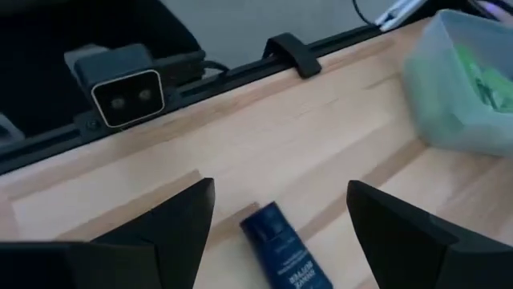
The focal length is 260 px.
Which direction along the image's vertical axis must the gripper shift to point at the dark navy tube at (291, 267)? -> In the picture, down.
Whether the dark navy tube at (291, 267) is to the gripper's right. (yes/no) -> yes
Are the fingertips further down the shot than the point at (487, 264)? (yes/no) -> No.
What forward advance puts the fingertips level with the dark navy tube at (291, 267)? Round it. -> About 0.03 meters, forward only.
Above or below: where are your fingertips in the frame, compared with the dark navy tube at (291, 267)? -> In the frame, the fingertips are above the dark navy tube at (291, 267).
